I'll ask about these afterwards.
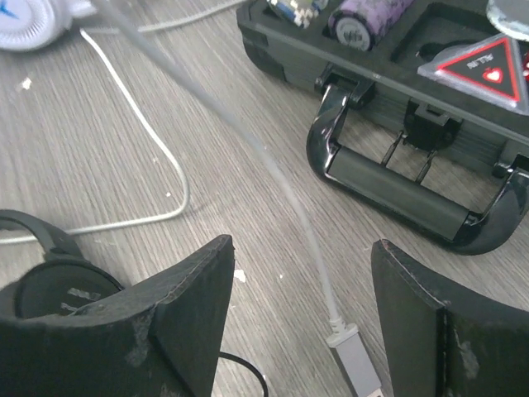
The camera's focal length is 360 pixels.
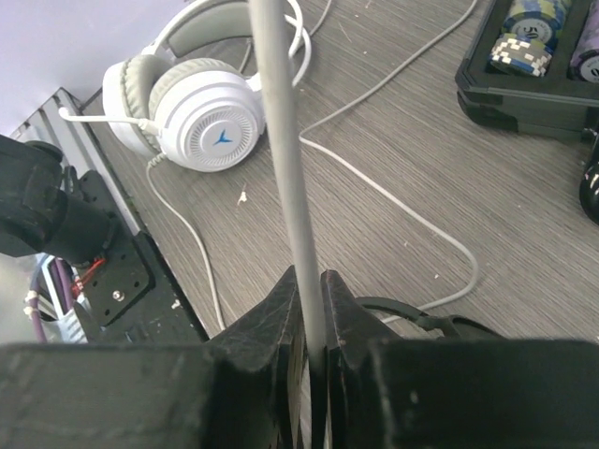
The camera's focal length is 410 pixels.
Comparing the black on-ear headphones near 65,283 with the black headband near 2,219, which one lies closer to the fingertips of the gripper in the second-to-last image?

black on-ear headphones

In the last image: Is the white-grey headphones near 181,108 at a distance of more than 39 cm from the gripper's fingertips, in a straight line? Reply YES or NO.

NO.

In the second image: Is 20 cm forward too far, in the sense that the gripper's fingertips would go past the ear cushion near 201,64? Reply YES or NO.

NO.

